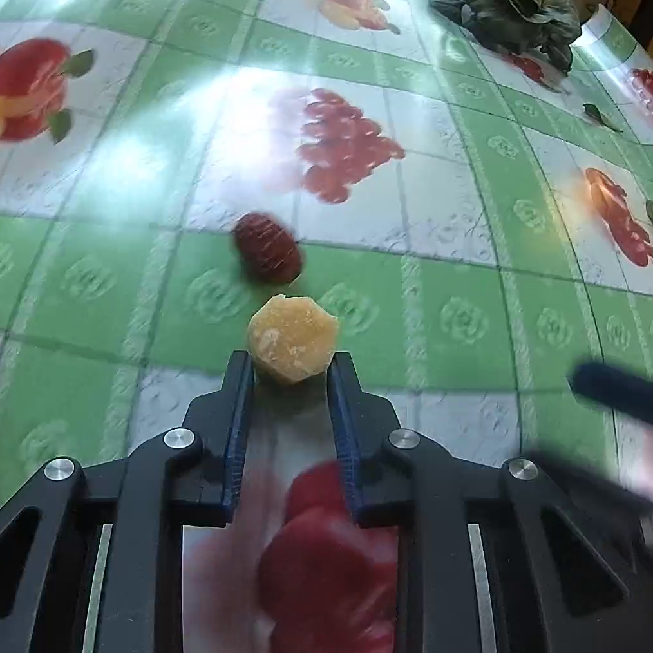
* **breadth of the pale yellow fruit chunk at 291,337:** 3 centimeters
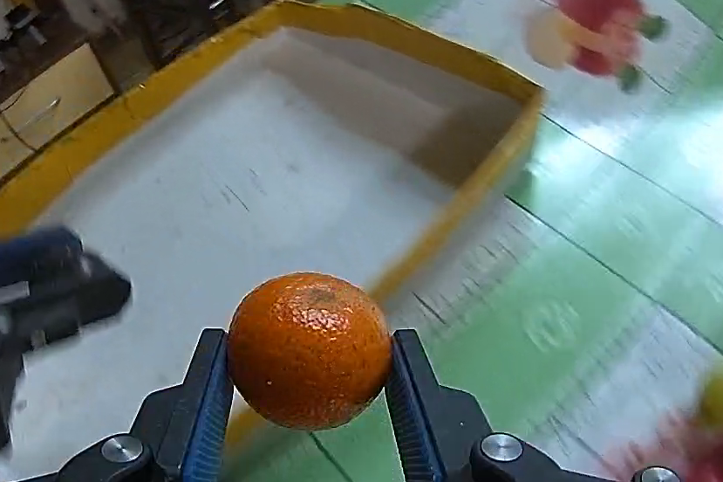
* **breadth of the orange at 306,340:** 3 centimeters
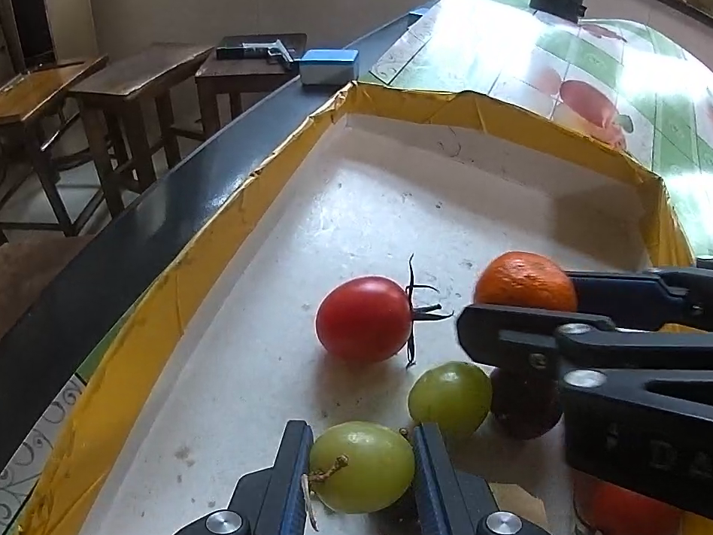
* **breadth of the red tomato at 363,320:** 3 centimeters
